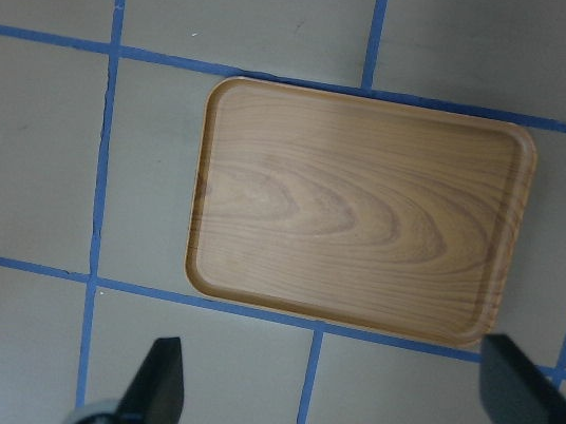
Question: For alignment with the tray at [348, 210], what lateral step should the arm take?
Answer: Right by 4.4 cm

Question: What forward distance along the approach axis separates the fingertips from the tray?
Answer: About 31.2 cm

